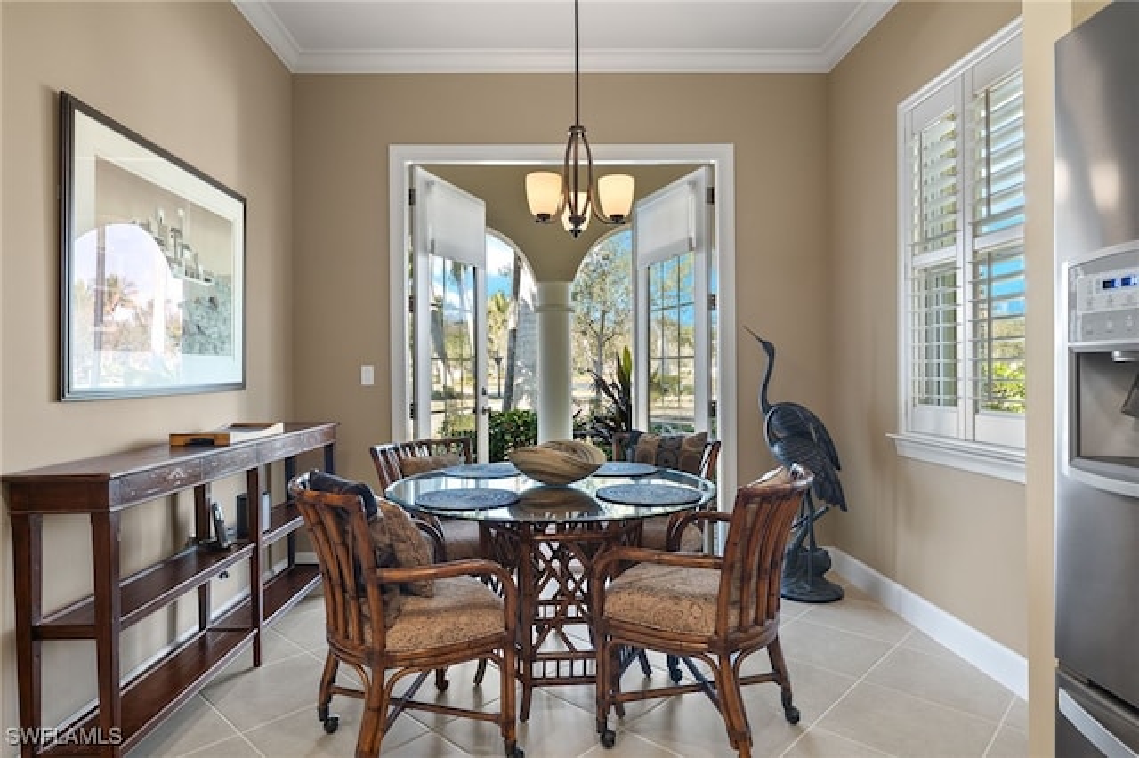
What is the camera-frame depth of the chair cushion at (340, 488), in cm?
177.9
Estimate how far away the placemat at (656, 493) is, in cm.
232.4
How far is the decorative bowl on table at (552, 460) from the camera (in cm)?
240.0
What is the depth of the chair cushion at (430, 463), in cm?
309.3
